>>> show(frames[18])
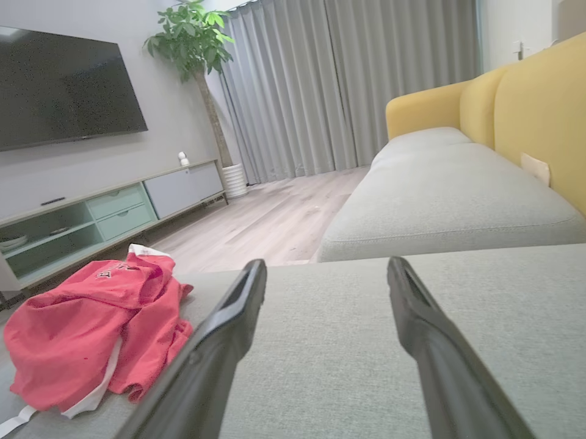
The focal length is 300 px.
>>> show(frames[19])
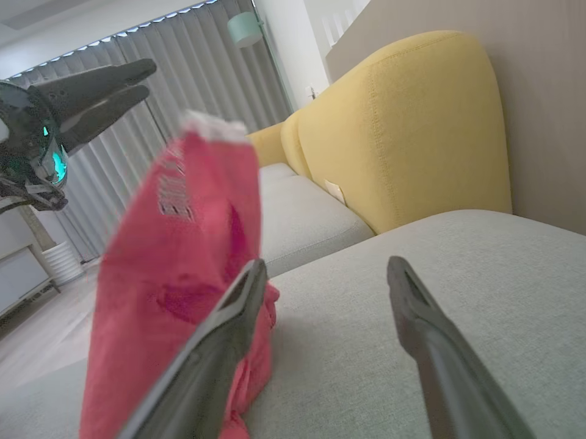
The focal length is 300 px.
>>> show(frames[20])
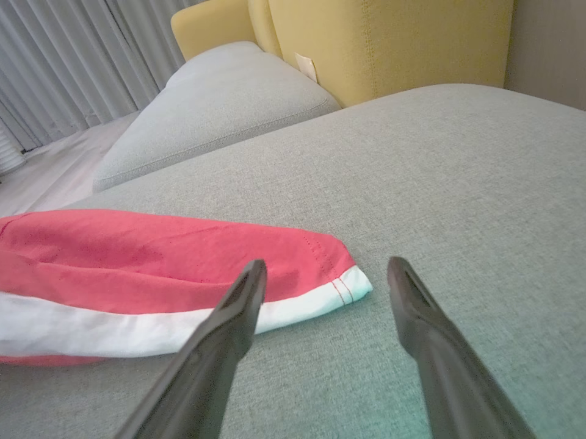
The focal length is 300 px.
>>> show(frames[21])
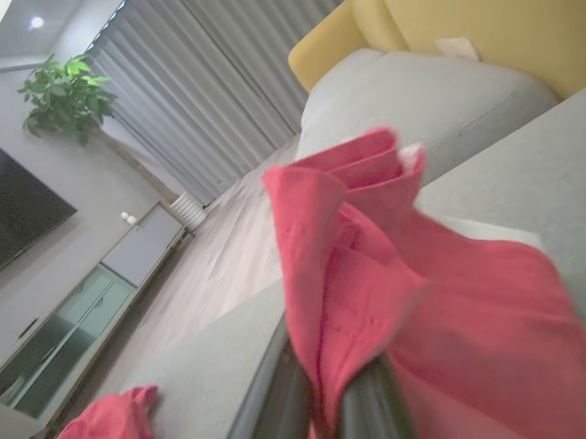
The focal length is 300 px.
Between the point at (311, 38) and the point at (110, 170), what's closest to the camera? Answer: the point at (311, 38)
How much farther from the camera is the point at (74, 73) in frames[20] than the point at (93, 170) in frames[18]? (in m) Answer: 0.7 meters
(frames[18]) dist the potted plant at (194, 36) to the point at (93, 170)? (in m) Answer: approx. 1.7 meters
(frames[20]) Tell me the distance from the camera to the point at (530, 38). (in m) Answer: approx. 0.5 meters
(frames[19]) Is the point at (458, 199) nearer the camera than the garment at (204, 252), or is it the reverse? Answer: the garment at (204, 252)
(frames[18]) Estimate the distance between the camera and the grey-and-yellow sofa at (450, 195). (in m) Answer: approx. 0.7 meters
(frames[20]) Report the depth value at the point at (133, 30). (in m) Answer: approx. 3.2 meters
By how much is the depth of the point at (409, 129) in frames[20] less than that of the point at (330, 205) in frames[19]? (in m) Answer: 0.6 meters
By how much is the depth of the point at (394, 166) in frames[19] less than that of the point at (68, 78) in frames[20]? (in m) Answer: 2.6 meters
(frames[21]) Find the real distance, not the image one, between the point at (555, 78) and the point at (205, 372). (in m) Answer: approx. 0.7 meters
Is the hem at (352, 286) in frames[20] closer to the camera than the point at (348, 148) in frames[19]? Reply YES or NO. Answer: YES
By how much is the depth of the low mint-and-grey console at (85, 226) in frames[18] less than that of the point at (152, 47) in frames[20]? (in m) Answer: 1.2 meters
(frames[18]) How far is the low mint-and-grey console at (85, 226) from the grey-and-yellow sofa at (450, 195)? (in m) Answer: approx. 2.2 meters
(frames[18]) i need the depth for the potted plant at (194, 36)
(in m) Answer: approx. 3.2 meters
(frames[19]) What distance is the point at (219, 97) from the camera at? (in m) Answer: approx. 3.6 meters
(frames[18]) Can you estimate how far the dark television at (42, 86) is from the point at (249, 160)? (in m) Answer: approx. 2.4 meters
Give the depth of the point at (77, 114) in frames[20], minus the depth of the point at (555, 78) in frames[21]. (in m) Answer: 3.0 meters
